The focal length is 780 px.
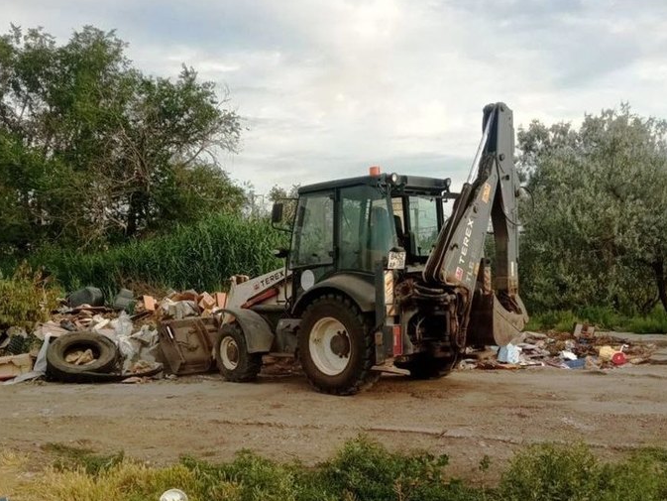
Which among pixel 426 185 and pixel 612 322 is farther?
pixel 612 322

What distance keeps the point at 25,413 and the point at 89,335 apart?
3848 millimetres

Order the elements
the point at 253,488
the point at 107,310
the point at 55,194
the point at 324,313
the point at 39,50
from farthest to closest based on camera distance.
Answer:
the point at 39,50
the point at 55,194
the point at 107,310
the point at 324,313
the point at 253,488

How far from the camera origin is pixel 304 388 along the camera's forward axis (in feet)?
33.1

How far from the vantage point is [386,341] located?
8.69 metres

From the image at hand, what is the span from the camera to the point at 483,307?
30.5 feet

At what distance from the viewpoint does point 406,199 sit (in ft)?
32.4

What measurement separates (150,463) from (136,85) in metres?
25.3

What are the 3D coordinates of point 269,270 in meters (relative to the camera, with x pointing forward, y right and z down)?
(19.89, -1.65, 0.51)

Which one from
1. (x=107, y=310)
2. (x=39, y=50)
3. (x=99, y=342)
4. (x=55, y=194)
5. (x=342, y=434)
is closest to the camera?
(x=342, y=434)

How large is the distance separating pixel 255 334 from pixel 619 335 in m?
8.54

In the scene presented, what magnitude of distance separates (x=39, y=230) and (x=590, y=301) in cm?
2037

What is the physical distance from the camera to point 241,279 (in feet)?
44.2

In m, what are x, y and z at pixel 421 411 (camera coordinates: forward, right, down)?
(8.26, 0.93, 1.69)

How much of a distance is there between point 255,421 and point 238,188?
2218 cm

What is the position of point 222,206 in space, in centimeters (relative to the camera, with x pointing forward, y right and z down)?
(2908, -415, -163)

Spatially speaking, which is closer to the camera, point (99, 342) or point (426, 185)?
point (426, 185)

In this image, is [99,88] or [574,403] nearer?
[574,403]

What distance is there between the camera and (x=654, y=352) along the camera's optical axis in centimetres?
1345

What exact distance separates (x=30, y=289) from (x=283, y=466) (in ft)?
34.2

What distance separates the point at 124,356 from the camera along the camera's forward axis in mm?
13076

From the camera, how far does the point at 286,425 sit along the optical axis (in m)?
7.75

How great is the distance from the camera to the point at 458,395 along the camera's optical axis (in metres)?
9.22
